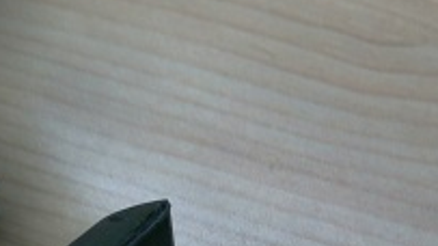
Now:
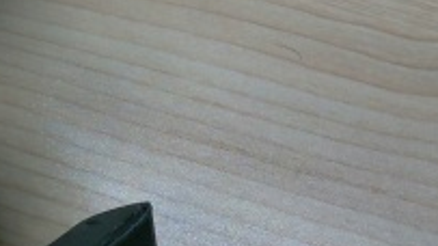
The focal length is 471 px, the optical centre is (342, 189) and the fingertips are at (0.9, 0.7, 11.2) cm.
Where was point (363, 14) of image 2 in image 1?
[331, 18]
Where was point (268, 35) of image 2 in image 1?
[243, 38]
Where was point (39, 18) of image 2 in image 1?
[23, 17]
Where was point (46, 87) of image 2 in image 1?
[34, 86]
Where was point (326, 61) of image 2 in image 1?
[297, 63]
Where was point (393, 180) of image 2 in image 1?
[357, 174]
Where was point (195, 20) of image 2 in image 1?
[174, 22]
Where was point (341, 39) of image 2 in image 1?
[311, 43]
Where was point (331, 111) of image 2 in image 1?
[301, 110]
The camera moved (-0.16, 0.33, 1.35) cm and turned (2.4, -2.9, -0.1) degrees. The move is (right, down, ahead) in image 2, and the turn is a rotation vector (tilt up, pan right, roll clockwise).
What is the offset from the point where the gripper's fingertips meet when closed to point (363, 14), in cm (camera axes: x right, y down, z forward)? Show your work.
Same point in image 1: (331, 18)
Lens distortion: small
With the camera's turn undone = (331, 18) rotated by (-2.4, 2.9, 0.1) degrees = (355, 40)
Parallax in y = 40 - 14 = 26 px
Pixels from centre = 40 - 189 = -149 px
Depth = (focal length · move down - pixels from centre · move ahead) / parallax = (471 · 0.33 - (-149) · 1.35) / 26 = (155.43 - (-201.15)) / 26 = 356.58 / 26 = 13.7 cm
Right of the camera = (x - centre x) · depth / focal length = (363 - 342) · 13.7 / 471 = 0.6 cm
Down from the camera = (y - centre y) · depth / focal length = (14 - 189) · 13.7 / 471 = -5.1 cm
Offset = (right, down, depth) - fingertips = (0.6, -5.1, 13.7) - (0.9, 0.7, 11.2) = (-0.3, -5.8, 2.5) cm
Between the fingers? no
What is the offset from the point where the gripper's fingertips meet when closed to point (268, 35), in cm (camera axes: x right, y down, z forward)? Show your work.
Same point in image 1: (243, 38)
Lens distortion: small
With the camera's turn undone = (243, 38) rotated by (-2.4, 2.9, 0.1) degrees = (269, 61)
Parallax in y = 61 - 35 = 26 px
Pixels from centre = 61 - 189 = -128 px
Depth = (focal length · move down - pixels from centre · move ahead) / parallax = (471 · 0.33 - (-128) · 1.35) / 26 = (155.43 - (-172.8)) / 26 = 328.23 / 26 = 12.6 cm
Right of the camera = (x - centre x) · depth / focal length = (268 - 342) · 12.6 / 471 = -2.0 cm
Down from the camera = (y - centre y) · depth / focal length = (35 - 189) · 12.6 / 471 = -4.1 cm
Offset = (right, down, depth) - fingertips = (-2.0, -4.1, 12.6) - (0.9, 0.7, 11.2) = (-2.9, -4.8, 1.4) cm
Between the fingers? no
